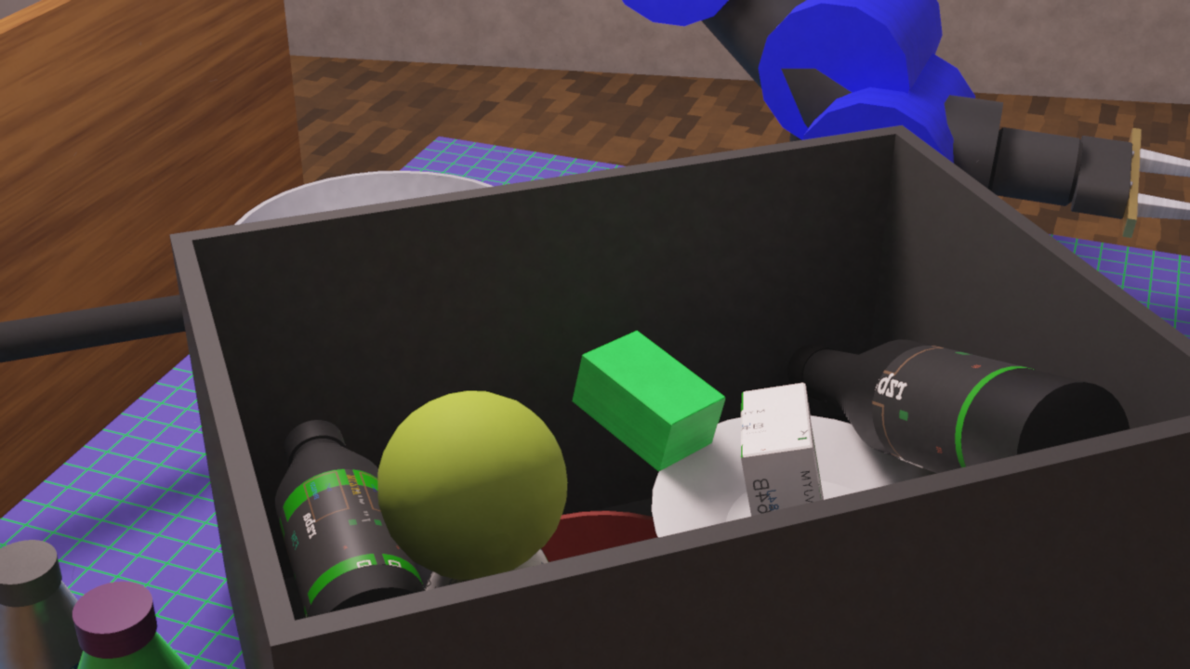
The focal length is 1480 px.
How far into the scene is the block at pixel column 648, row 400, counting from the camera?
about 0.724 m
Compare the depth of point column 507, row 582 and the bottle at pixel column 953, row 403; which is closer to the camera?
point column 507, row 582
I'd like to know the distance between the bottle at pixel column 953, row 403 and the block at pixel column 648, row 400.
about 0.147 m
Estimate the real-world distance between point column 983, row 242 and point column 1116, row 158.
about 0.280 m
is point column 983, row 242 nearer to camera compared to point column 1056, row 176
yes
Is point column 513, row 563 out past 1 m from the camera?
no
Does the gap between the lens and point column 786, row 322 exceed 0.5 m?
yes
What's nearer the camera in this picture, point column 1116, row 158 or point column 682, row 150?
point column 1116, row 158
